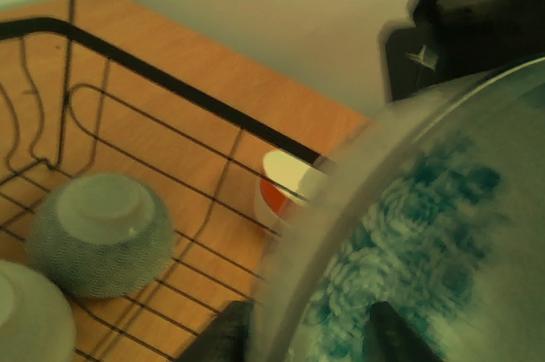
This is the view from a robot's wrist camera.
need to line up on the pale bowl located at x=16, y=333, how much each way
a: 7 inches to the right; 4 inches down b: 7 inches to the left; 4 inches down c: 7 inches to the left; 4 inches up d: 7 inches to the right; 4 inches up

b

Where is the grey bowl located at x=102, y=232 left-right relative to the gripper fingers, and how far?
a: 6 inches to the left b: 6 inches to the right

a

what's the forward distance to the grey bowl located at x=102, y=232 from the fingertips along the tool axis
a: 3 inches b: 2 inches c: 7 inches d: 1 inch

c

